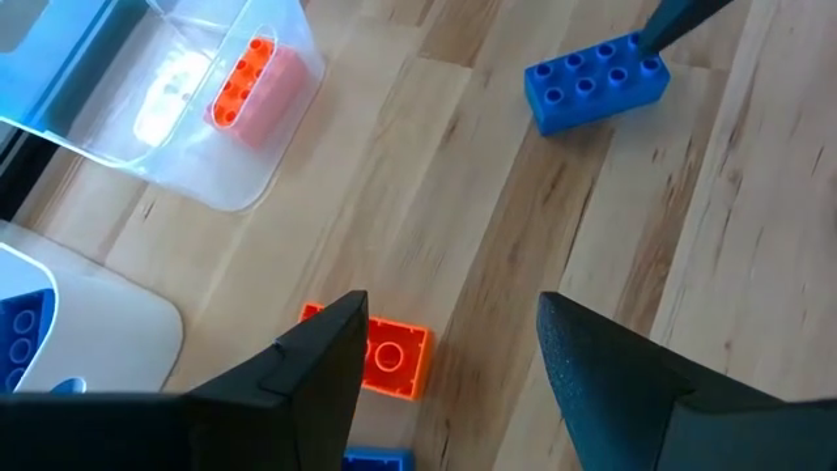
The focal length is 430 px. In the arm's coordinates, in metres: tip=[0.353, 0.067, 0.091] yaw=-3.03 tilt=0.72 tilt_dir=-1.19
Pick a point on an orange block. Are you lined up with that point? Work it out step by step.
Orange block: pixel (387, 356)
Going straight down, the gripper lands at: (491, 348)
Gap right in the image ~ -0.047 m
Gap up in the image ~ -0.004 m
Image right, in the arm's axes = (cos(yaw), sin(yaw)) = (cos(-3.03), sin(-3.03)) = (-0.994, -0.111)
Image up, in the arm's axes = (-sin(yaw), cos(yaw)) = (0.111, -0.994)
Move = gap right * image right + gap up * image up = -0.047 * (-0.994, -0.111) + (-0.004) * (0.111, -0.994) = (0.046, 0.009) m
Target = tip + move = (0.353, 0.067) + (0.046, 0.009) = (0.399, 0.076) m
Distance to move = sqrt(0.046**2 + 0.009**2) = 0.047 m
Lined up (within 0.02 m)? 0.047 >= 0.02, so no
